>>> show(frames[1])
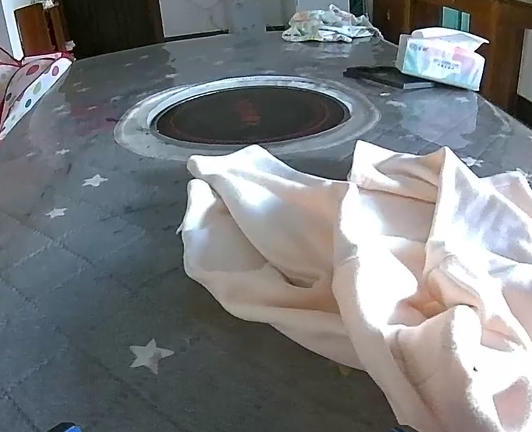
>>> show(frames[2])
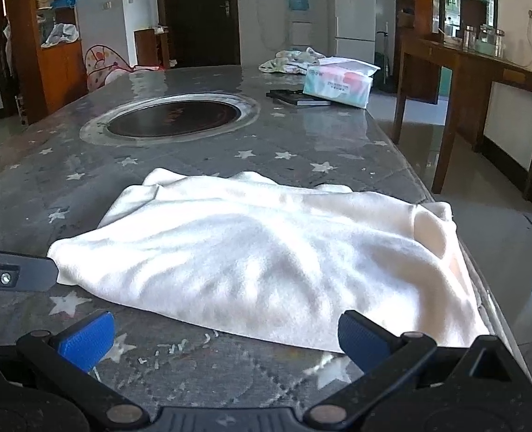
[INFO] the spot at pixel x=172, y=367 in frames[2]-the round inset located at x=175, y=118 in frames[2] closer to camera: The spot at pixel x=172, y=367 in frames[2].
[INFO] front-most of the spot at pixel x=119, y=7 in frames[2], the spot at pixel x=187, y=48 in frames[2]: The spot at pixel x=119, y=7 in frames[2].
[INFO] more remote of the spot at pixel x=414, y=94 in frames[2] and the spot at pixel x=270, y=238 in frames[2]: The spot at pixel x=414, y=94 in frames[2].
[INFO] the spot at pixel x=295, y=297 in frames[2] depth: 180 mm.
